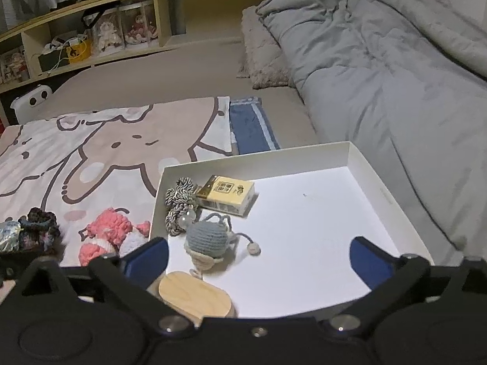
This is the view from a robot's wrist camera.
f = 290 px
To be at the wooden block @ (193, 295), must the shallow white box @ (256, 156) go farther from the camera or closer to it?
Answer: closer
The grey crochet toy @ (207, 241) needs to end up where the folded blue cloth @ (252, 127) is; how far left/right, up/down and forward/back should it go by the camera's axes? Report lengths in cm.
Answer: right: 4.3, up: 17.0, forward: 28.1
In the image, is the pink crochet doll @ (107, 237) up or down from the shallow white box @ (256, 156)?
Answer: down
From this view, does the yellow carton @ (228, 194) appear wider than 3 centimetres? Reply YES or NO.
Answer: YES
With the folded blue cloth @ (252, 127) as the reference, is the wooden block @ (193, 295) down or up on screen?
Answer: down
